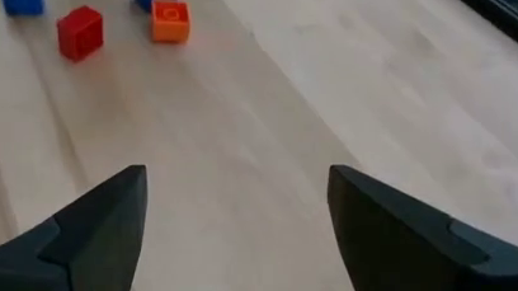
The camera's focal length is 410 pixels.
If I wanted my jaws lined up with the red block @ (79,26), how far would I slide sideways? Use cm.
10.1 centimetres left
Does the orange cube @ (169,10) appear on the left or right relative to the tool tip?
left
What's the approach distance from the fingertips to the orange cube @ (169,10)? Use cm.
around 26.6 centimetres
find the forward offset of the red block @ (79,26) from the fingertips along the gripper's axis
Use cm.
around 21.6 centimetres
